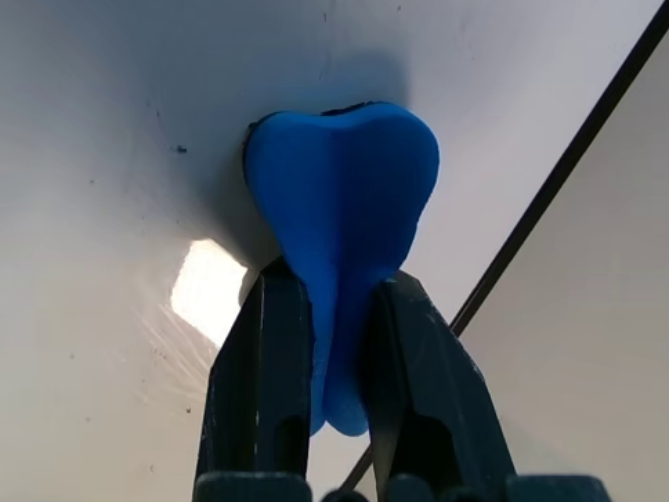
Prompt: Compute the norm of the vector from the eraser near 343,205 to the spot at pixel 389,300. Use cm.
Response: They're about 2.0 cm apart.

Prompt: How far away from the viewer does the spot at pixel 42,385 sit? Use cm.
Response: Roughly 15.2 cm.

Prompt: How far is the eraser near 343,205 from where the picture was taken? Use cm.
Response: Estimated at 10.7 cm.

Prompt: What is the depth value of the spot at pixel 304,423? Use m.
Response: The camera is 0.081 m from the spot at pixel 304,423.

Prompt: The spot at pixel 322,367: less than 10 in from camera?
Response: Yes.

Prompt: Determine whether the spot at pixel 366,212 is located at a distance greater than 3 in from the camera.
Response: Yes.

